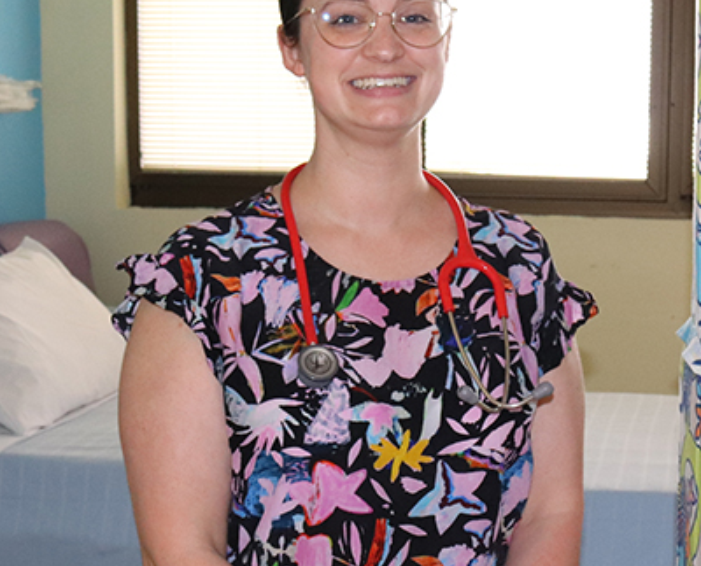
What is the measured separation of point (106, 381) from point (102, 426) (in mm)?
268

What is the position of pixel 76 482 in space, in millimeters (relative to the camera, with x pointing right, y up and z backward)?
(-485, -354, -2428)

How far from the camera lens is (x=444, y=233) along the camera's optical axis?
54.9 inches

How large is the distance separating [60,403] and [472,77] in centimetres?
197

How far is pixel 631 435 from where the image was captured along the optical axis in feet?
8.82

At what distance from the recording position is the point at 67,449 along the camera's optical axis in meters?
2.50

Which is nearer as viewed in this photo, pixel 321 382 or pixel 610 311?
pixel 321 382

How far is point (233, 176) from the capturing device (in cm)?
438

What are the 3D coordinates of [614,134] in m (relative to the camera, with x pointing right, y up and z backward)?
(0.80, 0.45, -4.14)

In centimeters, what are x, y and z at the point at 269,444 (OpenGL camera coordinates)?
(-8, -15, -127)

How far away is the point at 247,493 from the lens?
1285mm

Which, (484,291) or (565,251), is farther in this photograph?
(565,251)

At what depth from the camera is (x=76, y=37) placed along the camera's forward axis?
429cm

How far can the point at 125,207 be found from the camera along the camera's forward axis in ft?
14.3

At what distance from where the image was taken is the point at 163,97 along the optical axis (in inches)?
174

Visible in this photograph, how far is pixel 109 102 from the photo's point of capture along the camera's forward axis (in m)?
4.30

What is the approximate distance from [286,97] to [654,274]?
1.26 metres

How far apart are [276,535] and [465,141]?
3097mm

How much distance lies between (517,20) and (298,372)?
308 cm

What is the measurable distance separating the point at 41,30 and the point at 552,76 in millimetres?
1577

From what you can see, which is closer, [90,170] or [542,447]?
[542,447]
